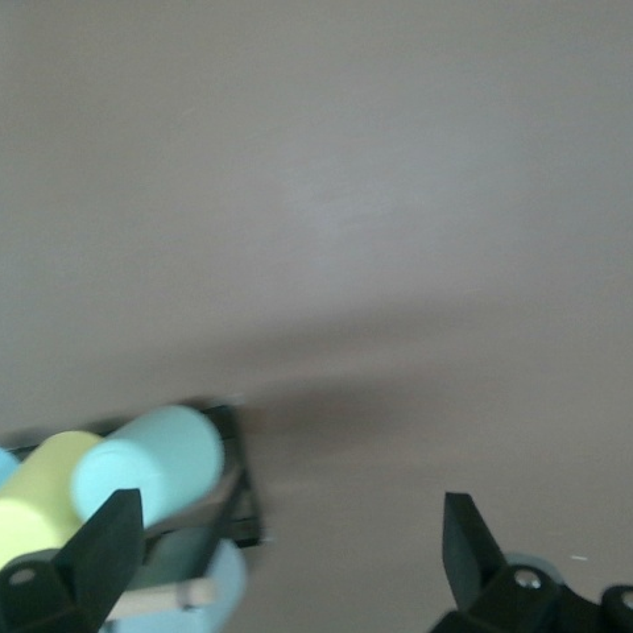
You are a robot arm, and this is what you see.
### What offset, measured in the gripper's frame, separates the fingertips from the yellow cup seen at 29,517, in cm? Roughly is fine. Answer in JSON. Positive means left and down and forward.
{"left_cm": 17, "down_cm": 7, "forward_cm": 13}

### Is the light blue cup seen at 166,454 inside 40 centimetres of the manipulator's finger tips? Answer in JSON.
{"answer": true}

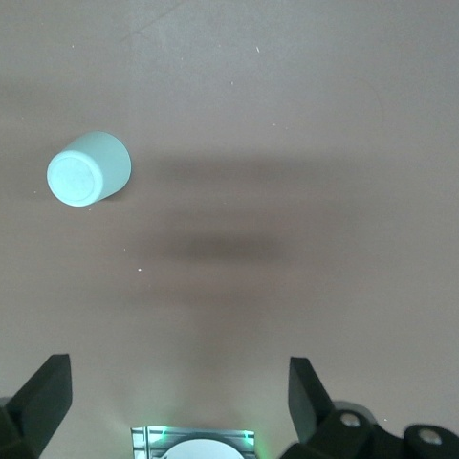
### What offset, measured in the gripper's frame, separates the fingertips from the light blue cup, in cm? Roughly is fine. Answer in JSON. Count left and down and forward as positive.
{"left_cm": 10, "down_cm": -10, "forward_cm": 21}

